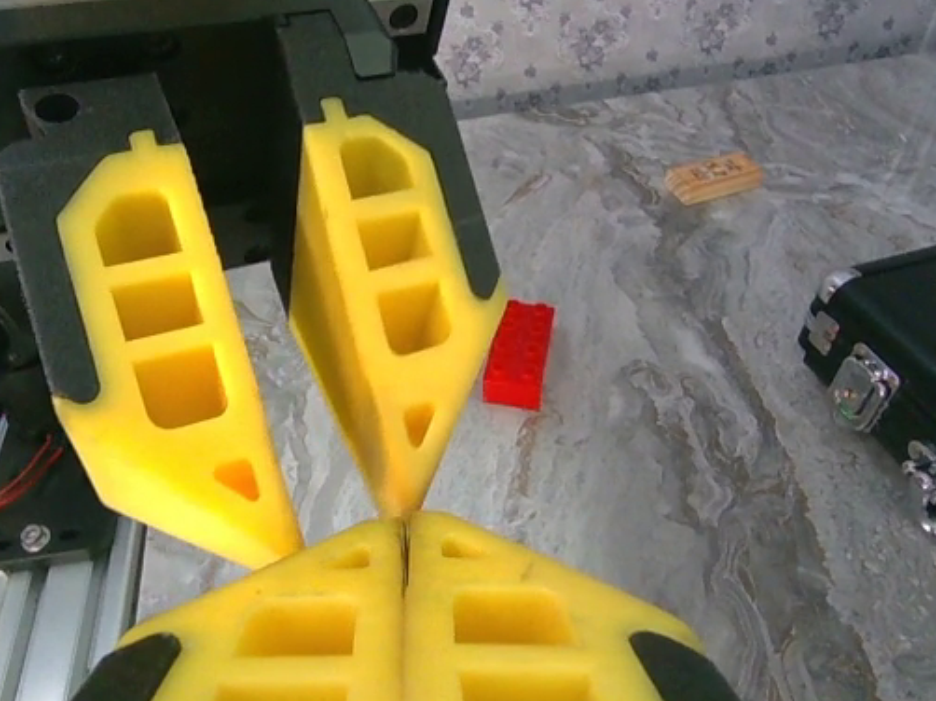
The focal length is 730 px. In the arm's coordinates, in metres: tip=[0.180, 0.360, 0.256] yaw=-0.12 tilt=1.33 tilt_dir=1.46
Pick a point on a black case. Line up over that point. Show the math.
Black case: at (916, 371)
Spot straight below the gripper: below the picture
Error right in the picture ~ 0.220 m
Error up in the picture ~ 0.171 m
Picture right, in the arm's axes = (cos(yaw), sin(yaw)) = (cos(-0.12), sin(-0.12)) = (0.993, -0.120)
Picture up, in the arm's axes = (-sin(yaw), cos(yaw)) = (0.120, 0.993)
Move = error right * picture right + error up * picture up = 0.220 * (0.993, -0.120) + 0.171 * (0.120, 0.993) = (0.239, 0.143) m
Target = tip + move = (0.180, 0.360) + (0.239, 0.143) = (0.419, 0.503) m
Length of the move = sqrt(0.239**2 + 0.143**2) = 0.279 m
Lined up before the move (within 0.02 m)? 0.279 >= 0.02, so no
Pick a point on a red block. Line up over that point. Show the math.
Red block: at (515, 355)
Spot straight below the gripper: below the picture
Error right in the picture ~ 0.052 m
Error up in the picture ~ 0.235 m
Picture right, in the arm's axes = (cos(yaw), sin(yaw)) = (cos(-0.12), sin(-0.12)) = (0.993, -0.120)
Picture up, in the arm's axes = (-sin(yaw), cos(yaw)) = (0.120, 0.993)
Move = error right * picture right + error up * picture up = 0.052 * (0.993, -0.120) + 0.235 * (0.120, 0.993) = (0.080, 0.227) m
Target = tip + move = (0.180, 0.360) + (0.080, 0.227) = (0.260, 0.587) m
Length of the move = sqrt(0.080**2 + 0.227**2) = 0.241 m
Lined up before the move (within 0.02 m)? 0.241 >= 0.02, so no
